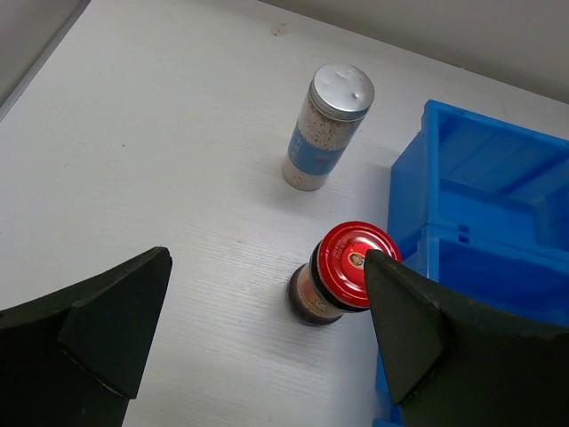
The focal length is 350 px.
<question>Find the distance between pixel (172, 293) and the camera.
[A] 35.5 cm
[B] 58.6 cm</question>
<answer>A</answer>
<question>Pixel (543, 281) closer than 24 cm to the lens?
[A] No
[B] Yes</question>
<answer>A</answer>
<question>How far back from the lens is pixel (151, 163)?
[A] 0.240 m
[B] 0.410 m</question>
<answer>B</answer>
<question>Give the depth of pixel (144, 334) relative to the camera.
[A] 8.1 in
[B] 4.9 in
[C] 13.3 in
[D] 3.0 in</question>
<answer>B</answer>
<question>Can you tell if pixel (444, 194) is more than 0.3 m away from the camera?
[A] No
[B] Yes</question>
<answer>B</answer>
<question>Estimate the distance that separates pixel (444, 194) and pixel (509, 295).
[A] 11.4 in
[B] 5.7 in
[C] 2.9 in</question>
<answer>B</answer>
